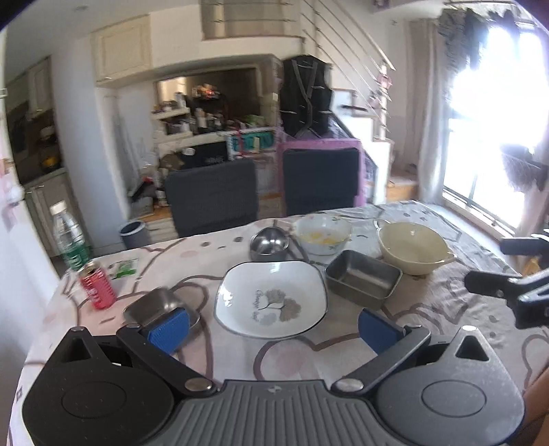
Where in the image do you see the white plate, and how far from the camera (in centimeters)?
<271, 298>, 42.4 cm
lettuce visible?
No.
Estimate the real-world distance between the spot at pixel <301, 357> and the spot at pixel <433, 396>.
Looks like 30.0 cm.
Locate a cream bowl with one point.
<412, 247>
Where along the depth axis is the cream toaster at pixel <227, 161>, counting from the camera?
This photo doesn't show any cream toaster.
